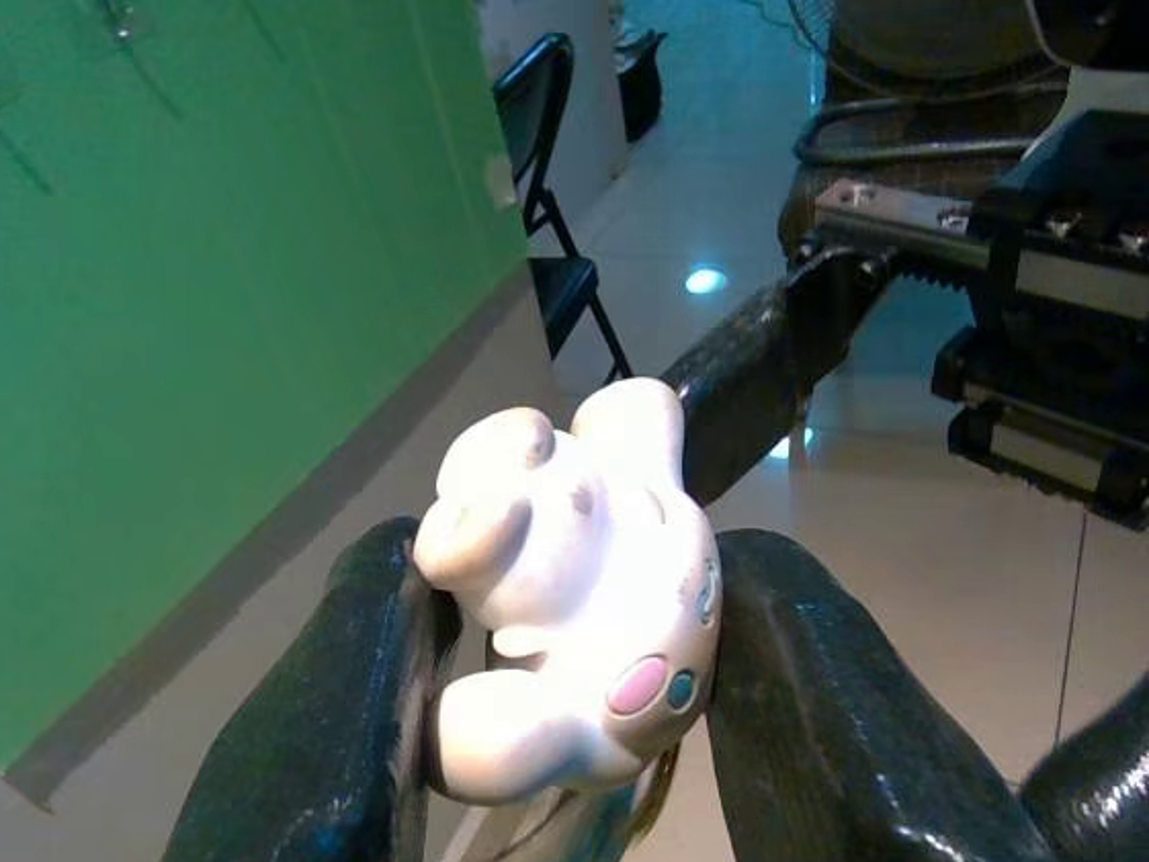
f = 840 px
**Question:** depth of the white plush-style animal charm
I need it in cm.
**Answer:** The white plush-style animal charm sits 8.4 cm from the camera.

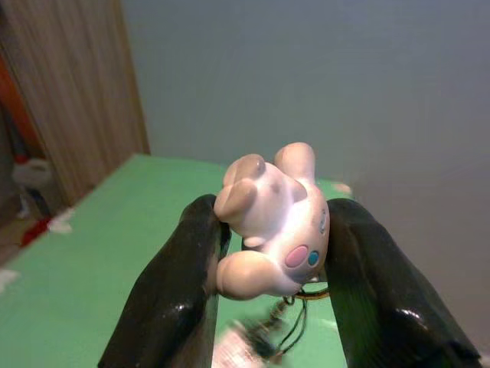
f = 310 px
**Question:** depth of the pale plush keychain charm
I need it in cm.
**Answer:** The pale plush keychain charm sits 7.6 cm from the camera.

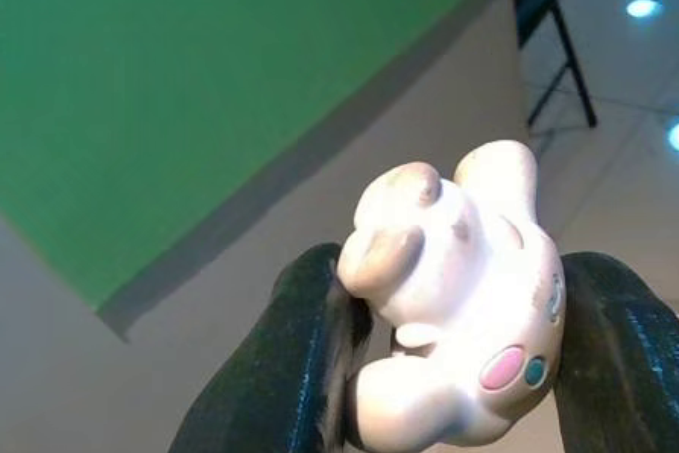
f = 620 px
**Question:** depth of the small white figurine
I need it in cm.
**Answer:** The small white figurine sits 8.1 cm from the camera.

